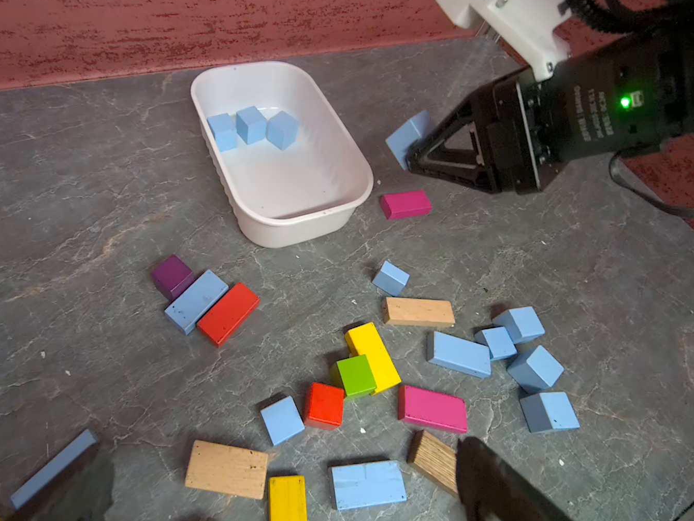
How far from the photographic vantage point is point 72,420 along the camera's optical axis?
256mm

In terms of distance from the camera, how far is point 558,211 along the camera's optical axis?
1.882ft

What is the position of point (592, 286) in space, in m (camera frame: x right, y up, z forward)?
(0.306, -0.031, 0.513)

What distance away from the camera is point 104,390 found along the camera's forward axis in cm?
27.4

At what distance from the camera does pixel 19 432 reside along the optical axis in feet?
0.787

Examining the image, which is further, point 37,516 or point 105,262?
point 105,262

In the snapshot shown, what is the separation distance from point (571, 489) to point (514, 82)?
34.6 cm

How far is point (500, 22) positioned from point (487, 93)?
0.038 meters

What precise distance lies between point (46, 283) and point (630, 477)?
0.598m

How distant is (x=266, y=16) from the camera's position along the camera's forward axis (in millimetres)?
538

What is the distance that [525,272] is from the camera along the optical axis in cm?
49.3

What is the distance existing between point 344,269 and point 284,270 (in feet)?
0.233

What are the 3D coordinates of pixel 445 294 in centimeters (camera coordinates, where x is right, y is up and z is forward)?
(11.0, -3.7, 43.8)

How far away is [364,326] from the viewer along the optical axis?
36.7 cm

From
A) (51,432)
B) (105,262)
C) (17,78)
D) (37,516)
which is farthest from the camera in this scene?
(17,78)

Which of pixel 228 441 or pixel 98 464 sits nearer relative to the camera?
pixel 98 464

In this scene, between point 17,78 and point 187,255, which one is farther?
point 17,78

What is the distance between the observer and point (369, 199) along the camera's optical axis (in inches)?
18.88

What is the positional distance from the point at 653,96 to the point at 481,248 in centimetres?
29.6

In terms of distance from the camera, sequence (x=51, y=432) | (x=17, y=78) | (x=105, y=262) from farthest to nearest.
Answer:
(x=17, y=78), (x=105, y=262), (x=51, y=432)

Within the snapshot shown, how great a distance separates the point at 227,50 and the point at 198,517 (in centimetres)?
59.2

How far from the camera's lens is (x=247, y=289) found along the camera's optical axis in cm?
34.6

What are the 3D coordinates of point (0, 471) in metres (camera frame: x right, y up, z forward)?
(-0.267, -0.153, 0.225)
